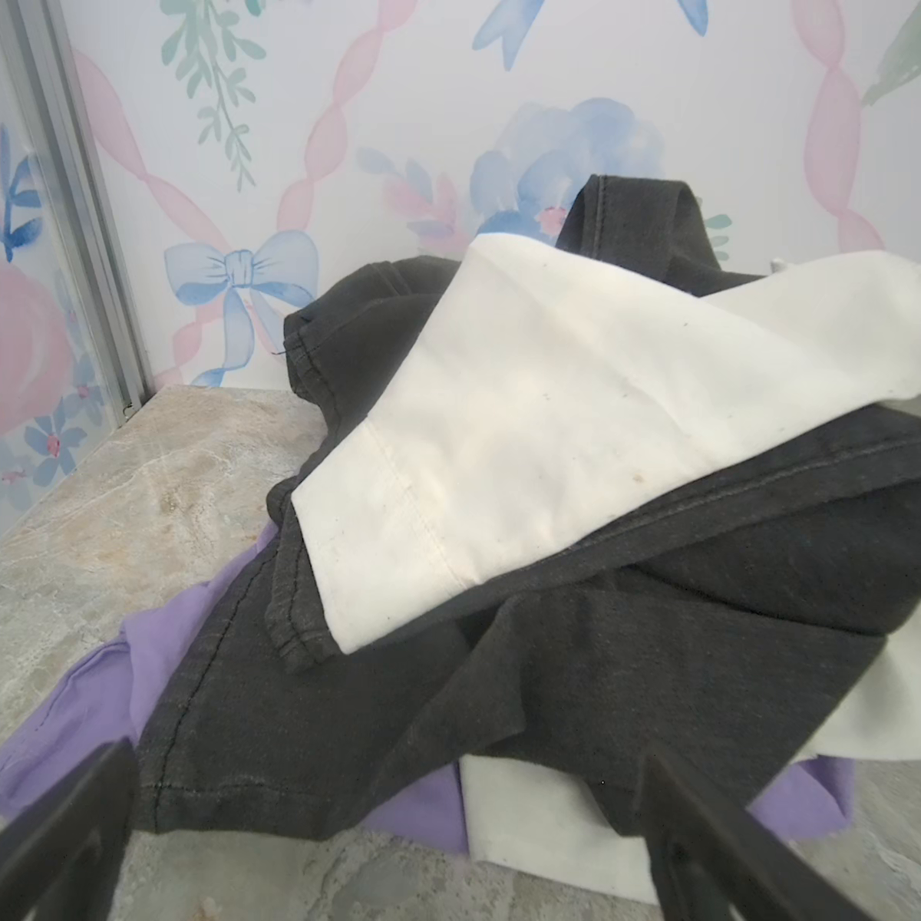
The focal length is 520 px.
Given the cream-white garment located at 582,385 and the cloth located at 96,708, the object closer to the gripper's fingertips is the cream-white garment.
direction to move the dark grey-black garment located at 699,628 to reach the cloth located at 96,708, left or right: left
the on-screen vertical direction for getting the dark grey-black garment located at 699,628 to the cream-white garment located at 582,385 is up
